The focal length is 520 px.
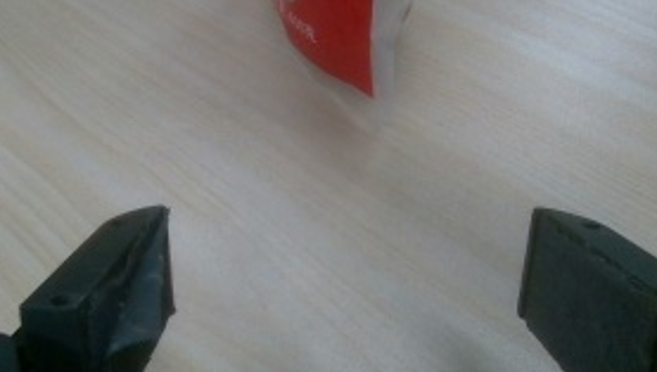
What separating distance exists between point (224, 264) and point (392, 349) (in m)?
0.048

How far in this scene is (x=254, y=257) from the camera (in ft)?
0.449

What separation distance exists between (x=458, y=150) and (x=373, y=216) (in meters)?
0.036

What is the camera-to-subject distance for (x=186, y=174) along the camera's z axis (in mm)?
153

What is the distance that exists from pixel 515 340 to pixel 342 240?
4.9 centimetres

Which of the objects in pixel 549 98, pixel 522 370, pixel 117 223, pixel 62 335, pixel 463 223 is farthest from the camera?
pixel 549 98

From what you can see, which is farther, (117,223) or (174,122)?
(174,122)

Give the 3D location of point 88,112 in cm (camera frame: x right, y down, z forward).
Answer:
(-8.0, -2.5, 16.8)

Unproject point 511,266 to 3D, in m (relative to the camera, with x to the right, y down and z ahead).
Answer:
(0.047, 0.021, 0.136)

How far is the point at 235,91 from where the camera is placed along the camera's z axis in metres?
0.173

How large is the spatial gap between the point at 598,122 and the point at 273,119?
0.101 m

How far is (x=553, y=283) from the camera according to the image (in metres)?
0.088

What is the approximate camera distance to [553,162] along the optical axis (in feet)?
0.511

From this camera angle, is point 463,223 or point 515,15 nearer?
point 463,223

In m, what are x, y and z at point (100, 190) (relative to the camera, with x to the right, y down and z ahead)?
(-0.068, 0.001, 0.150)

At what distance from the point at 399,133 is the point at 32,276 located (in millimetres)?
113

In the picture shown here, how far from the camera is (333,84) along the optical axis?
17.5 cm

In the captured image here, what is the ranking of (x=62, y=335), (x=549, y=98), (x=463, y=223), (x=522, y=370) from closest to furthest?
(x=62, y=335), (x=522, y=370), (x=463, y=223), (x=549, y=98)

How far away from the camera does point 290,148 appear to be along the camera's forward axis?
15.9 cm

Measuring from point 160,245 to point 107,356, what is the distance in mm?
24

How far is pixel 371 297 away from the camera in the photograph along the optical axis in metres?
0.130

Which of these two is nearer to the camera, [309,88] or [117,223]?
[117,223]

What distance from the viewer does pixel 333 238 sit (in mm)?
140
